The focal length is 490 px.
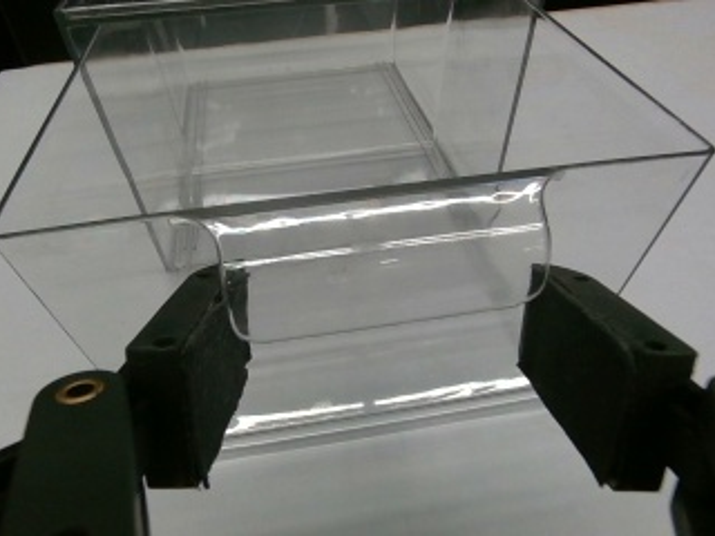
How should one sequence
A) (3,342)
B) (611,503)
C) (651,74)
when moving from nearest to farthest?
(611,503)
(3,342)
(651,74)

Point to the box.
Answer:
[347, 190]

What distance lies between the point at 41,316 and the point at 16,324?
0.011m

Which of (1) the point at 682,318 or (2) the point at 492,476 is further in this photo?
(1) the point at 682,318

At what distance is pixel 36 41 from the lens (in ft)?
3.581

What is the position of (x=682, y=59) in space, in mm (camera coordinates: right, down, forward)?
(254, -163, 386)

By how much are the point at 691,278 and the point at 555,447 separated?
114mm

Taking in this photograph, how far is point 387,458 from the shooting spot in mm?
174

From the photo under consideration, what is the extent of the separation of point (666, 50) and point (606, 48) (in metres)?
0.046

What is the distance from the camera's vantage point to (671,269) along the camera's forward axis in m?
0.230

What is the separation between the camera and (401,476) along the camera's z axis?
0.170 metres

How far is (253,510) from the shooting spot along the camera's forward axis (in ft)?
0.532

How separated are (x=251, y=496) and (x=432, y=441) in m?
0.067

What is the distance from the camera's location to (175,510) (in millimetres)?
162

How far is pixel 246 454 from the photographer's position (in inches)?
6.89

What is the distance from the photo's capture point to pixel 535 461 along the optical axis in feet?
0.567

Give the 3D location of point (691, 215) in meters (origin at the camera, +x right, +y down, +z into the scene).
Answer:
(0.173, -0.027, 0.255)

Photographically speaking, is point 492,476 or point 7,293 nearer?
point 492,476
